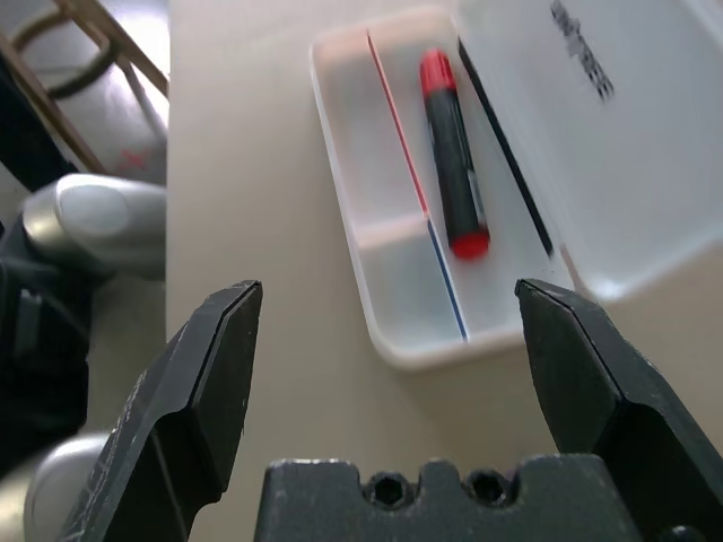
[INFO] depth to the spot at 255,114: 27 centimeters.
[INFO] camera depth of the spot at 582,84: 17 centimeters.
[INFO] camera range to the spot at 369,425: 19 centimeters.
